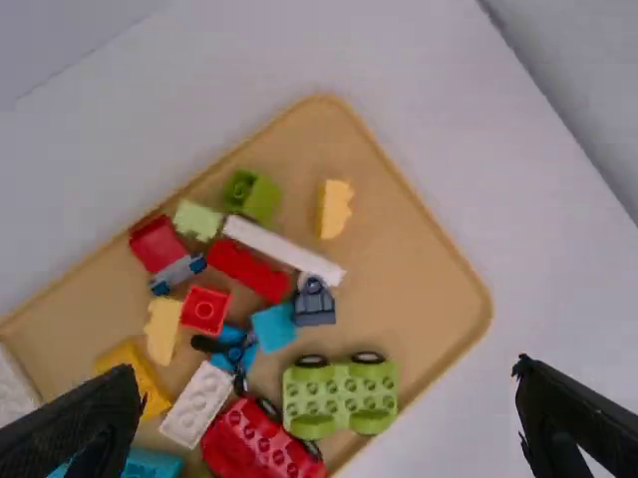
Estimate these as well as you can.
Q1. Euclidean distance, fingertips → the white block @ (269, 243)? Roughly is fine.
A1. about 21 cm

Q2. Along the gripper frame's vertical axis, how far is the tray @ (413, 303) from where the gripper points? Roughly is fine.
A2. down: 13 cm

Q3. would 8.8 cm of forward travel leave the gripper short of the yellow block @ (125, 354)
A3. yes

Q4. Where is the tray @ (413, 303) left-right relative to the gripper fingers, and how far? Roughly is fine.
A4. right: 8 cm

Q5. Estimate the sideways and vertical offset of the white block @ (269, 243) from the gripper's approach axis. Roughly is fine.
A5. left: 4 cm, down: 6 cm

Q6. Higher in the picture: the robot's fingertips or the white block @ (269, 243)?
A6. the white block @ (269, 243)

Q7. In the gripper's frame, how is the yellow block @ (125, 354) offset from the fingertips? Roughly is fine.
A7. left: 16 cm, down: 14 cm, forward: 16 cm

